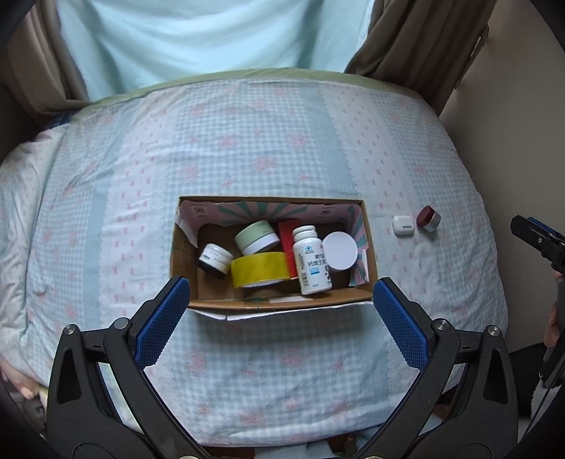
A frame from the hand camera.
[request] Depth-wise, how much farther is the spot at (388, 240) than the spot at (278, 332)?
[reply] Roughly 3.5 in
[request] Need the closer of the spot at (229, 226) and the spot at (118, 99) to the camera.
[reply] The spot at (229, 226)
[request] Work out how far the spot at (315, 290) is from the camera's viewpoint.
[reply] Roughly 12.3 in
